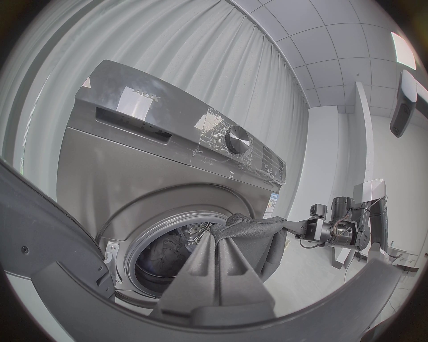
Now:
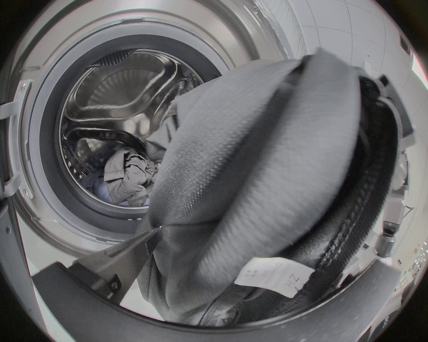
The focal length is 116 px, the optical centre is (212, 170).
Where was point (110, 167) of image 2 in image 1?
[154, 252]
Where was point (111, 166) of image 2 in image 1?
[155, 252]
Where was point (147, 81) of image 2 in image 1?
hidden
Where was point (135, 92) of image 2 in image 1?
hidden
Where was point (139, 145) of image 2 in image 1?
hidden
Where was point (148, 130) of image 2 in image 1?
hidden
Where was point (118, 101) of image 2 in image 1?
hidden
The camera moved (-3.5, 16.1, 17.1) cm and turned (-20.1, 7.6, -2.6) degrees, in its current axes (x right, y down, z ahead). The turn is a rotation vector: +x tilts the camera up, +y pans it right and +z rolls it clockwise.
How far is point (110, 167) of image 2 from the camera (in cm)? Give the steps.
Same point in image 1: (154, 252)
Lens distortion: too large to triangulate
Depth by eye ≈ 20.7 cm
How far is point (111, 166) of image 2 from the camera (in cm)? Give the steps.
Same point in image 1: (155, 252)
Lens distortion: too large to triangulate
Depth by eye ≈ 20.7 cm
